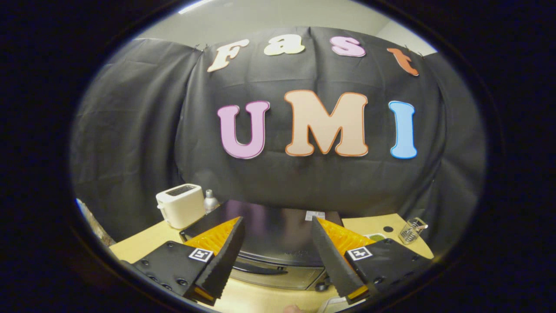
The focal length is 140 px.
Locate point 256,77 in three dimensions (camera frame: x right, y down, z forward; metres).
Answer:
(-0.123, -0.494, 0.593)

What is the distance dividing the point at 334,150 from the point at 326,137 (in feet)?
0.238

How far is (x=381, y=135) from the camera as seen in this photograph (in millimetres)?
505

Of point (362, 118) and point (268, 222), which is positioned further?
point (362, 118)

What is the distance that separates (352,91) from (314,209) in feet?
2.134

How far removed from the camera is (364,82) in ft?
1.555

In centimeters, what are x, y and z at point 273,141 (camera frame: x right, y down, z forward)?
(-3.5, -10.8, 62.8)

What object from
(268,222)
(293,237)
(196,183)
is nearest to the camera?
(293,237)

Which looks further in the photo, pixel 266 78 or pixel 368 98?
pixel 266 78

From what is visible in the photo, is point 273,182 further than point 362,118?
Yes

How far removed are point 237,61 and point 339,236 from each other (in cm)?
95.4

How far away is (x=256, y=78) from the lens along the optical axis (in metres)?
0.595

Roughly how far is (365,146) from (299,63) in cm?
54.6

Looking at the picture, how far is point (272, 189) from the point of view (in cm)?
67.0

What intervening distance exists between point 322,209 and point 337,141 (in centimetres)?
35.9

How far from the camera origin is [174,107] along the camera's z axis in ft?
2.242

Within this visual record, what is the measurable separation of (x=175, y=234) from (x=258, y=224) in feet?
1.302

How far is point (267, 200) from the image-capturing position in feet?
2.252

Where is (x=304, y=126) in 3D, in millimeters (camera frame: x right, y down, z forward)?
(96, -173, 574)

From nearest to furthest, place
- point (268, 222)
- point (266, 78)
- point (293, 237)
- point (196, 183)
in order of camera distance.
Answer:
point (293, 237) → point (268, 222) → point (266, 78) → point (196, 183)

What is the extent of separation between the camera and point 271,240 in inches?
9.25

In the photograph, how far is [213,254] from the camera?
0.211 feet

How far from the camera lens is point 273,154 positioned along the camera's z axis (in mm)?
640
